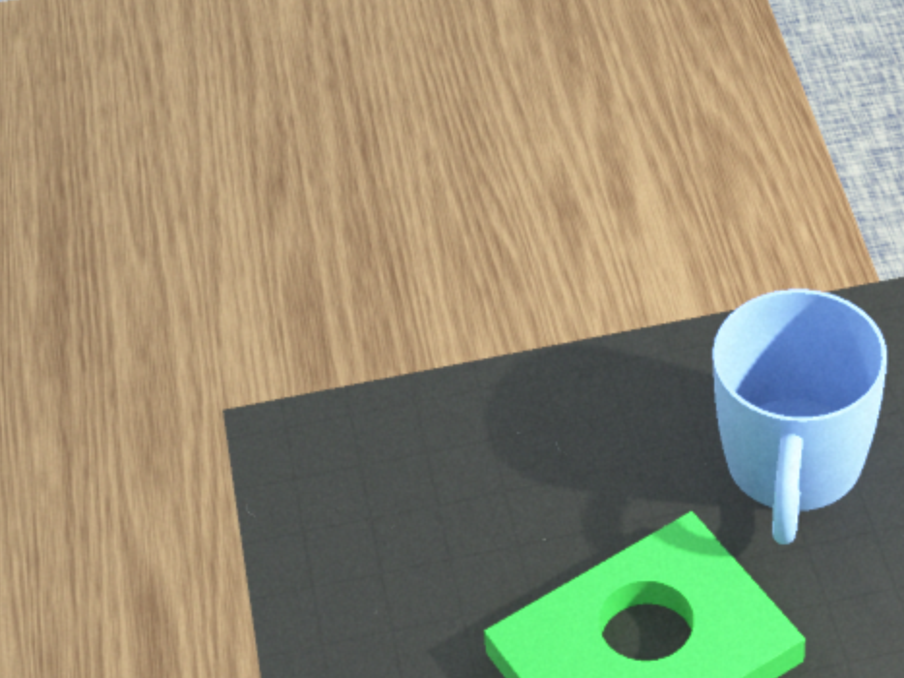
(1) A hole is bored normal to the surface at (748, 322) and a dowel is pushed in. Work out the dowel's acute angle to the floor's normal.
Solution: 89°.
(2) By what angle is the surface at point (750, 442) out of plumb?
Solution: 3°.
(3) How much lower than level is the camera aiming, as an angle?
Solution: 49°.
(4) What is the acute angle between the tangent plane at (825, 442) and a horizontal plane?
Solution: 88°.
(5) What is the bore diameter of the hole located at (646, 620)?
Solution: 0.04 m.
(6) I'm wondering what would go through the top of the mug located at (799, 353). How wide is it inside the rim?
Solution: 0.07 m.
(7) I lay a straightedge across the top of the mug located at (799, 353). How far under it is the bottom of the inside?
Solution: 0.07 m.
